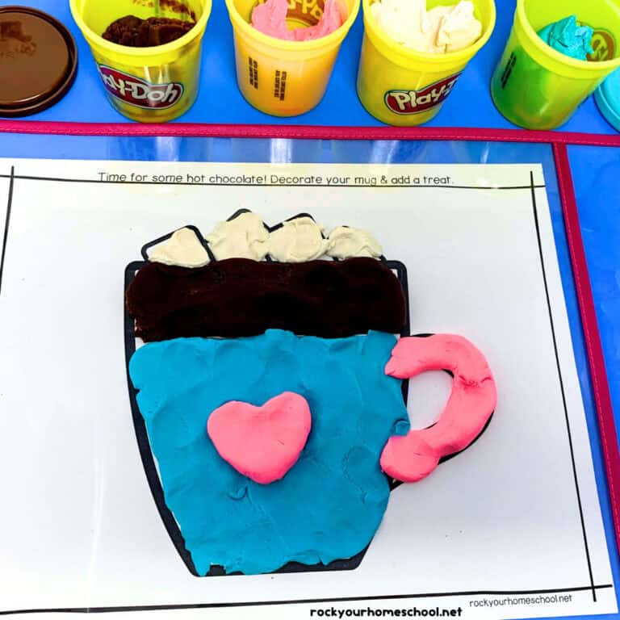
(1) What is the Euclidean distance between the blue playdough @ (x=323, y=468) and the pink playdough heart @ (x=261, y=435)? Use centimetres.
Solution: 3.4cm
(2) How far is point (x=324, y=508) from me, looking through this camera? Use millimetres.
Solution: It's roughly 465mm from the lens.
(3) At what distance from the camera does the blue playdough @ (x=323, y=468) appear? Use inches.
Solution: Looks like 18.4in.
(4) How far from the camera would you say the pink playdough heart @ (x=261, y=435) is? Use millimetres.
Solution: 458mm, roughly.
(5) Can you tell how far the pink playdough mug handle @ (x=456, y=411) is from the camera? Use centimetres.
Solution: Depth: 48.0cm.
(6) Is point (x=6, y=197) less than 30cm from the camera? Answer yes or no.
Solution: No
